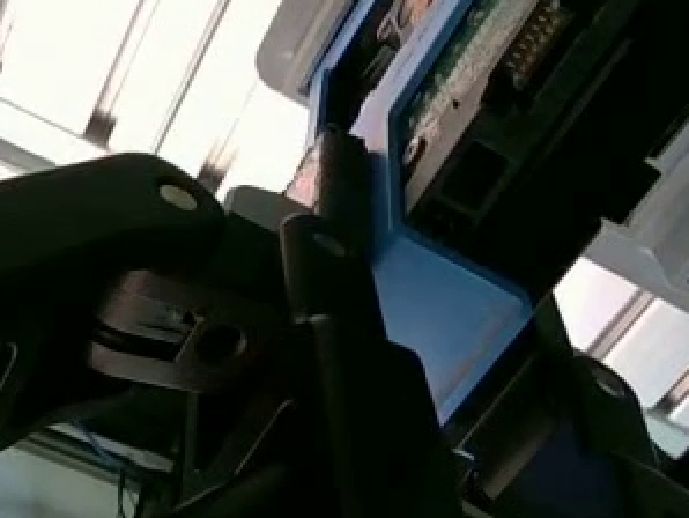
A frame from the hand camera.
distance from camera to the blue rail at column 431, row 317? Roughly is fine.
5in

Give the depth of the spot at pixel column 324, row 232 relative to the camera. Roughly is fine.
5in

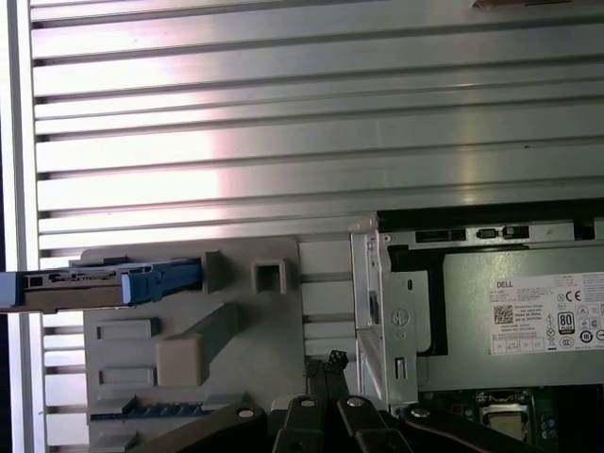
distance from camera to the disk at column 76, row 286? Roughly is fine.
9in

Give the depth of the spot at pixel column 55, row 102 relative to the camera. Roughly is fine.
15in

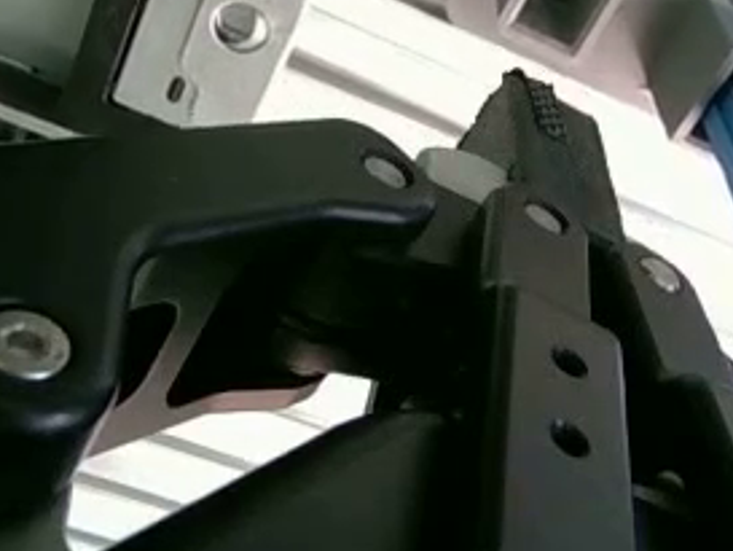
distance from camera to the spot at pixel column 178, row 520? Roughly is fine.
3in

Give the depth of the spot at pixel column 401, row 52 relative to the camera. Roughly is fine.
15in

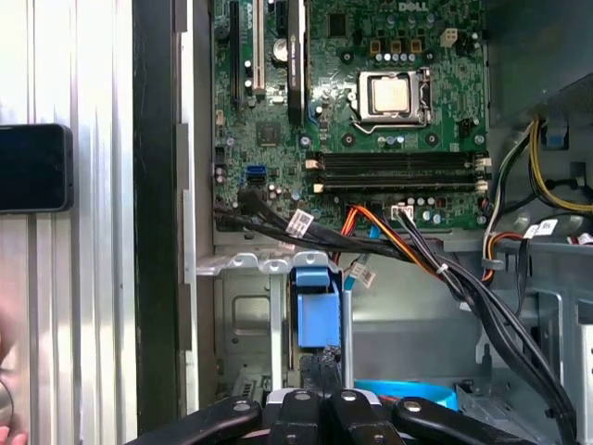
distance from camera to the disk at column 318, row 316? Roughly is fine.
7in

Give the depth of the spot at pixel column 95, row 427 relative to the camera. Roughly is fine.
13in

